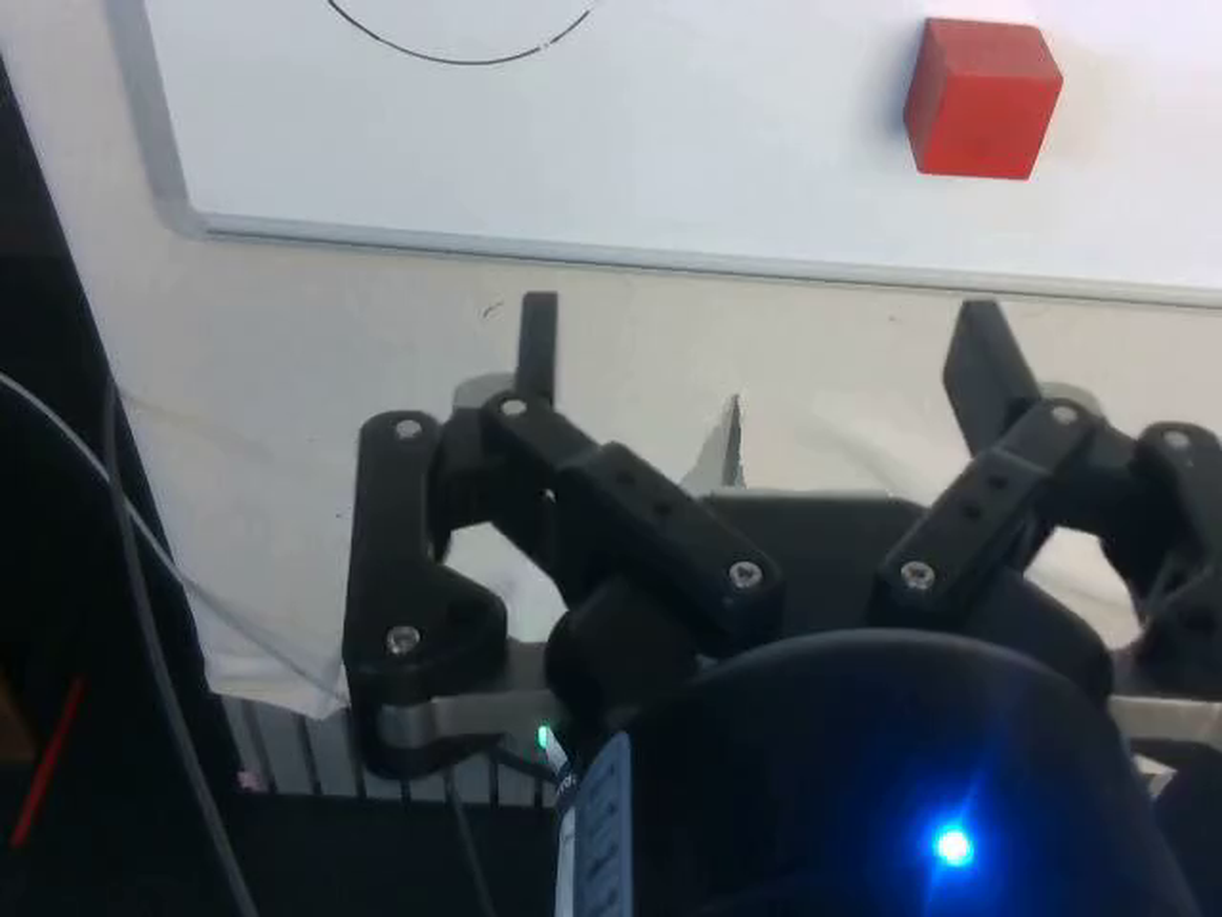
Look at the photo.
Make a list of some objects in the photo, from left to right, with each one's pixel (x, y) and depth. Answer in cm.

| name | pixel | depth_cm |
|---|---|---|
| whiteboard | [730, 136] | 56.1 |
| red cube | [982, 98] | 49.0 |

